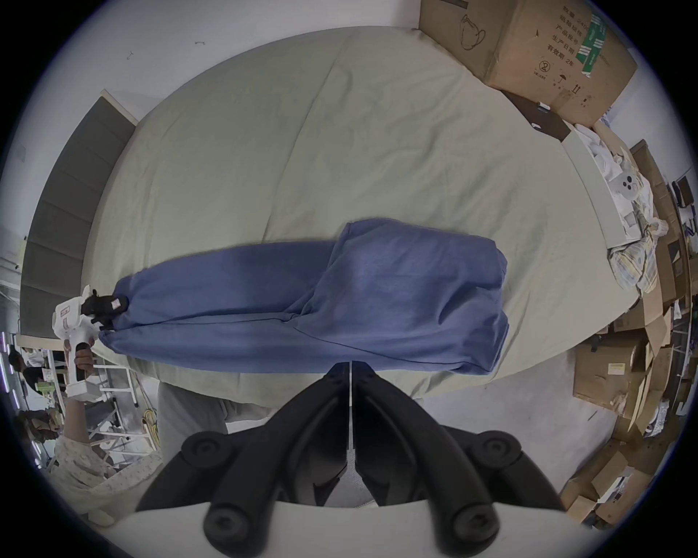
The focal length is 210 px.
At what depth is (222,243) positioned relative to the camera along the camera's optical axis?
0.246m

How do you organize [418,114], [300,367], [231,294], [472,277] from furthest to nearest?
[418,114]
[231,294]
[300,367]
[472,277]

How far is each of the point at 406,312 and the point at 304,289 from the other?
0.370 feet

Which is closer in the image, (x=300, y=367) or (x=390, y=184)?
(x=300, y=367)

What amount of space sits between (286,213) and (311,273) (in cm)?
8.8

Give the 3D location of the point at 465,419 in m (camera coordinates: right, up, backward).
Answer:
(0.428, -0.517, -0.566)

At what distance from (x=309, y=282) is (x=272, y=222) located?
96 millimetres

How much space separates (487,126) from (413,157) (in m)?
0.196

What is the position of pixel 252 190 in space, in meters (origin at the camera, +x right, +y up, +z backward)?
(-0.138, 0.127, -0.257)

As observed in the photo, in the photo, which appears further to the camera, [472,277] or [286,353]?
[286,353]

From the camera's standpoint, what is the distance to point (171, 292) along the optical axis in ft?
0.775

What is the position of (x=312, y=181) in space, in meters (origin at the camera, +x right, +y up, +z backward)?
(-0.048, 0.129, -0.250)

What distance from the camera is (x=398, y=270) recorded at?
173 millimetres

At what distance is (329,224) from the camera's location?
0.782 ft

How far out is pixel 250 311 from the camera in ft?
0.727

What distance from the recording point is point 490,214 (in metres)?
0.226

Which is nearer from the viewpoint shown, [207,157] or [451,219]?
[451,219]

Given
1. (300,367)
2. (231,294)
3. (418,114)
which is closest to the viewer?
(300,367)

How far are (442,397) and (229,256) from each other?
74.2 centimetres

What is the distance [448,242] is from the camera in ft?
0.575

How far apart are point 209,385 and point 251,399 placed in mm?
71

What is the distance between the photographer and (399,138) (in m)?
0.254

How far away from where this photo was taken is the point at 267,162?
0.264m
